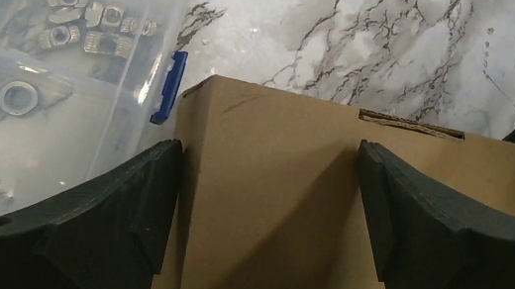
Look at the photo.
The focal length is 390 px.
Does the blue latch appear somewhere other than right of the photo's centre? yes
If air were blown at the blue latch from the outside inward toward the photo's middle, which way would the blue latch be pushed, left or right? right
